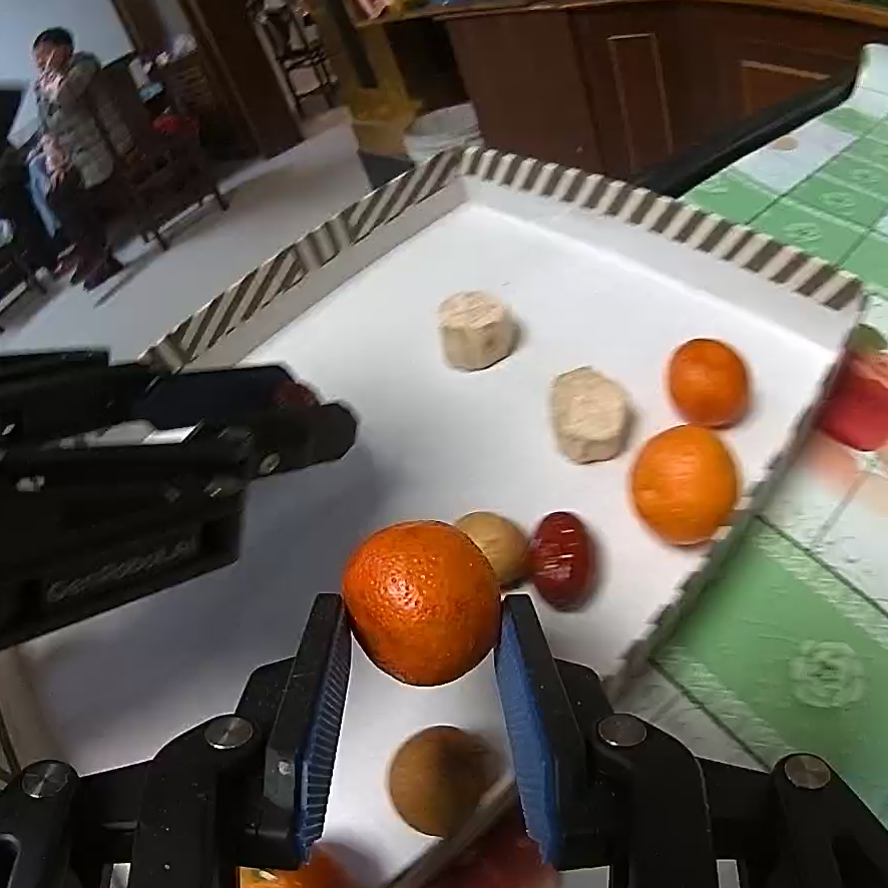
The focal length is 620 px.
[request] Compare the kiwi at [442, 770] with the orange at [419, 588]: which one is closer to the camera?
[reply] The orange.
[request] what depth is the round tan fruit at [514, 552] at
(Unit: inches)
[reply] 6.8 inches.
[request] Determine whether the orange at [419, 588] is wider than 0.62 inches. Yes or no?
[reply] Yes.
